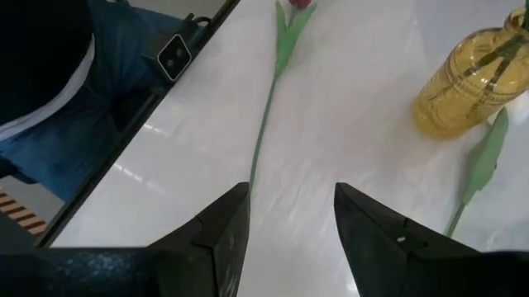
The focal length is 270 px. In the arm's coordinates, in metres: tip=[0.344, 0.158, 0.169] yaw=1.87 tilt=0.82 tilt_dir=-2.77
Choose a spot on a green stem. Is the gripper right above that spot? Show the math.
Green stem: pixel (273, 87)
Spot straight below the gripper: (290, 245)
Gap right in the picture ≈ -0.016 m
Gap up in the picture ≈ 0.183 m
Picture right, in the arm's axes = (cos(yaw), sin(yaw)) = (cos(1.87), sin(1.87)) = (-0.295, 0.956)
Picture up, in the arm's axes = (-sin(yaw), cos(yaw)) = (-0.956, -0.295)
Move = gap right × picture right + gap up × picture up = -0.016 × (-0.295, 0.956) + 0.183 × (-0.956, -0.295) = (-0.170, -0.069) m
Goal = tip + move = (0.344, 0.158) + (-0.170, -0.069) = (0.174, 0.089) m
Length of the move = √((-0.170)² + (-0.069)²) = 0.183 m
Lined up (within 0.02 m)? 0.183 ≥ 0.02, so no
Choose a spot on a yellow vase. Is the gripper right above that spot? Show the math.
Yellow vase: pixel (480, 79)
Spot straight below the gripper: (290, 245)
Gap right in the picture ≈ 0.158 m
Gap up in the picture ≈ 0.116 m
Picture right, in the arm's axes = (cos(yaw), sin(yaw)) = (cos(1.87), sin(1.87)) = (-0.295, 0.956)
Picture up, in the arm's axes = (-sin(yaw), cos(yaw)) = (-0.956, -0.295)
Move = gap right × picture right + gap up × picture up = 0.158 × (-0.295, 0.956) + 0.116 × (-0.956, -0.295) = (-0.158, 0.117) m
Goal = tip + move = (0.344, 0.158) + (-0.158, 0.117) = (0.186, 0.275) m
Length of the move = √((-0.158)² + 0.117²) = 0.197 m
Lined up (within 0.02 m)? 0.197 ≥ 0.02, so no
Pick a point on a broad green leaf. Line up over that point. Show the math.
Broad green leaf: pixel (483, 166)
Spot straight below the gripper: (290, 245)
Gap right in the picture ≈ 0.195 m
Gap up in the picture ≈ 0.072 m
Picture right, in the arm's axes = (cos(yaw), sin(yaw)) = (cos(1.87), sin(1.87)) = (-0.295, 0.956)
Picture up, in the arm's axes = (-sin(yaw), cos(yaw)) = (-0.956, -0.295)
Move = gap right × picture right + gap up × picture up = 0.195 × (-0.295, 0.956) + 0.072 × (-0.956, -0.295) = (-0.126, 0.165) m
Goal = tip + move = (0.344, 0.158) + (-0.126, 0.165) = (0.218, 0.323) m
Length of the move = √((-0.126)² + 0.165²) = 0.208 m
Lined up before the move (within 0.02 m)? 0.208 ≥ 0.02, so no
